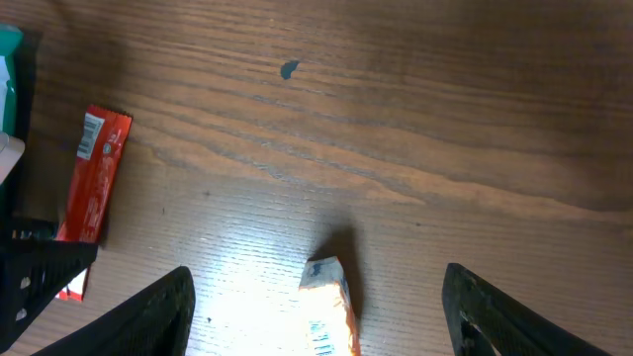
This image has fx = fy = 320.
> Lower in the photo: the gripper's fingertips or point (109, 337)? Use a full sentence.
In the photo, point (109, 337) appears lower than the gripper's fingertips.
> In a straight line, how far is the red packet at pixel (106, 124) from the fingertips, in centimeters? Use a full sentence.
The red packet at pixel (106, 124) lies roughly 23.4 cm from the fingertips.
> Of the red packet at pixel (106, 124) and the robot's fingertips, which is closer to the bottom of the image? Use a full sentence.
The robot's fingertips are closer to the bottom edge than the red packet at pixel (106, 124).
